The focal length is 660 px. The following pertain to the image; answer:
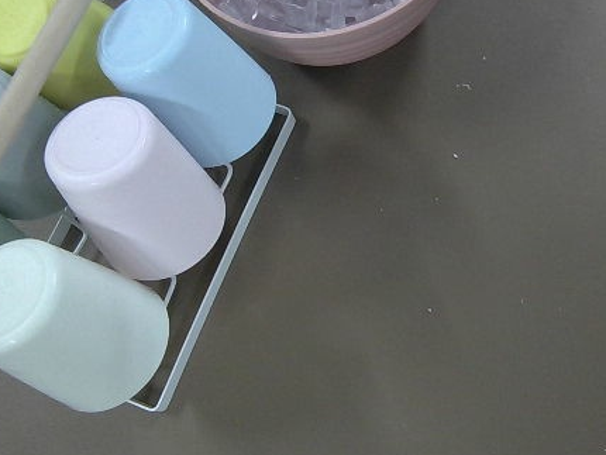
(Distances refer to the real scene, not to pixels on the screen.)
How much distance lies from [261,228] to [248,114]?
106 millimetres

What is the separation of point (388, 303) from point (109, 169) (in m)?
0.20

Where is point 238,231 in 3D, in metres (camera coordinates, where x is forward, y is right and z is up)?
(0.467, -0.045, -0.003)

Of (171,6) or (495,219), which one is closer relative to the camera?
(171,6)

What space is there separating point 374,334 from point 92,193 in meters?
0.20

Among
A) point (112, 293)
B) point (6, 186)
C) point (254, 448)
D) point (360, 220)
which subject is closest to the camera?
point (112, 293)

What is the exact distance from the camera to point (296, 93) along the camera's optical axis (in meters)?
0.49

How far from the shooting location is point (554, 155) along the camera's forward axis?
43.8cm

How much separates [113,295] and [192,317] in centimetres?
12.1

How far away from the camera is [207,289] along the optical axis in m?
0.46

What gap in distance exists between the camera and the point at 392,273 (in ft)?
1.44

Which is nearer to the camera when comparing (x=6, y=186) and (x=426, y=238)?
(x=6, y=186)

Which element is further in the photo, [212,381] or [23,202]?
[212,381]

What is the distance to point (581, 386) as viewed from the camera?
0.39 meters

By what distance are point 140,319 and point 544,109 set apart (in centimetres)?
30.3

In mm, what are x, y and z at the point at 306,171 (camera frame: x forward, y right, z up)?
(473, 3, 41)

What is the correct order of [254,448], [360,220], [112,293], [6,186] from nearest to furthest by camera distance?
[112,293], [6,186], [254,448], [360,220]

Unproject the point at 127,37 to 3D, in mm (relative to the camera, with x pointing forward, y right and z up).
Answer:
(351, -91, 99)

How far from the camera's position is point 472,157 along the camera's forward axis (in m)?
0.45

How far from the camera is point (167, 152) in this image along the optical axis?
1.116ft

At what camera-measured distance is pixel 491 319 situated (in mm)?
415

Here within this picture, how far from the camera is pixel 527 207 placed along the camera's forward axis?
16.98 inches

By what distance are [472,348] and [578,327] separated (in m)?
0.07
